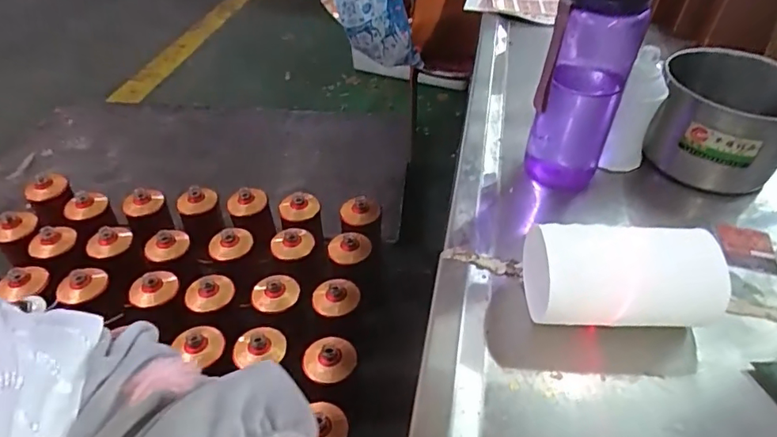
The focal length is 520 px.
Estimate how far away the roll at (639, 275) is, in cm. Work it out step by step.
Edge pixels: (522, 275), (730, 275)
True size ≈ 15.5 cm
Size in pixels = 730 − 522 = 208 px
Distance = focal length × true size / size in pixels = 520 × 15.5 / 208 = 38.8 cm
